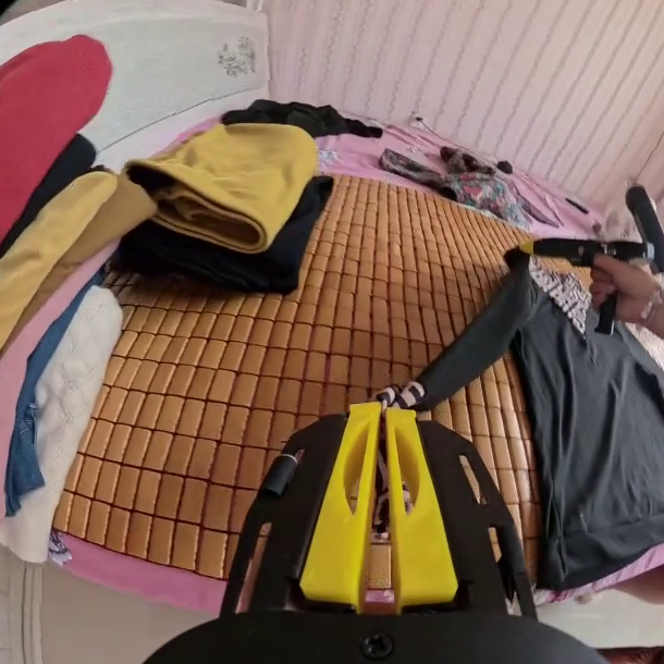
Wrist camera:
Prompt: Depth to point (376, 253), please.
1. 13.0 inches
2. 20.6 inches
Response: 2

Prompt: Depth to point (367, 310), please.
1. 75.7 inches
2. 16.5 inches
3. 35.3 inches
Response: 2

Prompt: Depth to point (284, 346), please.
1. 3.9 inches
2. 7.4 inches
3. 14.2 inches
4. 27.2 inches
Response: 3

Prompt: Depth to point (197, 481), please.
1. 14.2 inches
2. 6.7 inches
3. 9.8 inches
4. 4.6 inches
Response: 3

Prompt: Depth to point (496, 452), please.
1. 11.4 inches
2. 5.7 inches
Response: 1

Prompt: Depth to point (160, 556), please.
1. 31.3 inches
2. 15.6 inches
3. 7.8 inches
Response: 3

